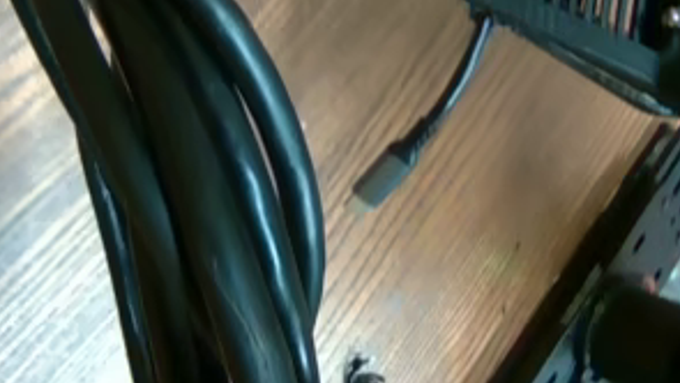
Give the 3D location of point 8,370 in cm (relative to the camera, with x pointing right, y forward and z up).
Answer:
(-12.4, 28.1, -6.6)

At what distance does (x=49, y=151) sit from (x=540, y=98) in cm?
28.1

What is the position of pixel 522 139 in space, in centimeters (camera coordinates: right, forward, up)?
(10.5, 43.5, 3.0)

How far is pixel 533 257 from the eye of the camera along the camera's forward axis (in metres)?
0.467

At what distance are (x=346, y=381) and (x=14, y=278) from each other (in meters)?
0.181

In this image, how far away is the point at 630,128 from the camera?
502mm

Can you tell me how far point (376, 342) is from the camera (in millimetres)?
400

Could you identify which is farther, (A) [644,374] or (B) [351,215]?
(A) [644,374]

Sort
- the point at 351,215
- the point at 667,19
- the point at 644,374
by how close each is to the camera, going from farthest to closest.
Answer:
the point at 644,374 → the point at 351,215 → the point at 667,19

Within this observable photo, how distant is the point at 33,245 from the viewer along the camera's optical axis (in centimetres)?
27.5

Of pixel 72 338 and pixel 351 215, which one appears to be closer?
pixel 72 338

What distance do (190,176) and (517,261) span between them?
40.4 cm

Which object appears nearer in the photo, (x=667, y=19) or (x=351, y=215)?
(x=667, y=19)

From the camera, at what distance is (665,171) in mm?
503

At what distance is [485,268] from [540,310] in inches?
2.70

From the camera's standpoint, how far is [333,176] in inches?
13.96

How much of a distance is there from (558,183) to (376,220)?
147 mm

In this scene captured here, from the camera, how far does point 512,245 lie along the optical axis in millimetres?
453

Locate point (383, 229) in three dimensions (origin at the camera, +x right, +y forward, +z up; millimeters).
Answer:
(22, 383, -19)

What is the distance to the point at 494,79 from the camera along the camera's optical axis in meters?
0.409

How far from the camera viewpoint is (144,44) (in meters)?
0.078

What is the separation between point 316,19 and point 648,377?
0.272 metres

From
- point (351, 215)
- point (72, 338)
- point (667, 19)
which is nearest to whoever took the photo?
point (667, 19)
